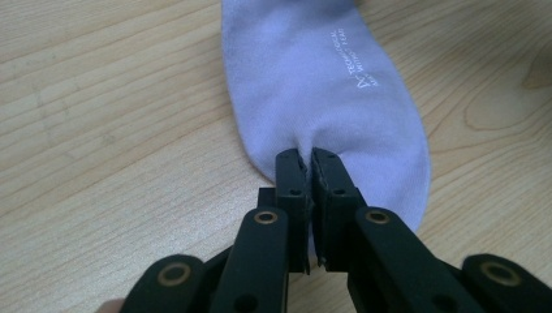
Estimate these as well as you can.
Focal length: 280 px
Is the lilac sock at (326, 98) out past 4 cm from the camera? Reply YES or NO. YES
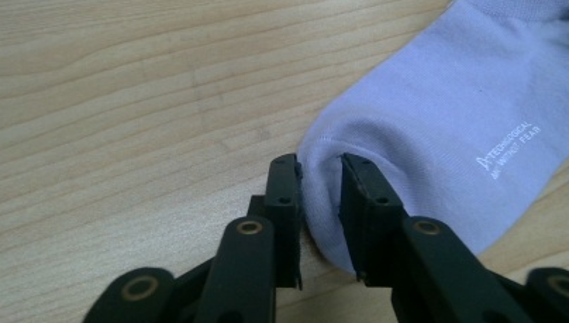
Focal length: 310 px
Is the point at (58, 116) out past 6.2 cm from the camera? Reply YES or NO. YES
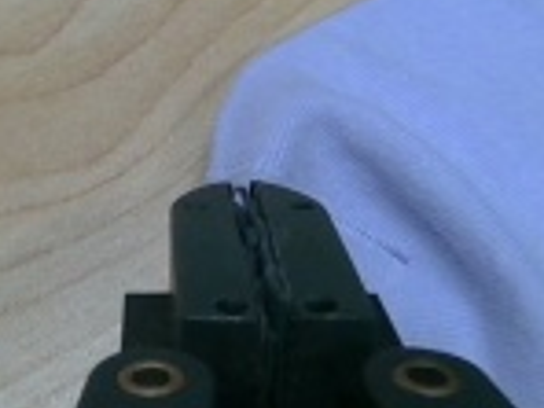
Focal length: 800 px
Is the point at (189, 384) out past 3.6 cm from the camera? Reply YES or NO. YES
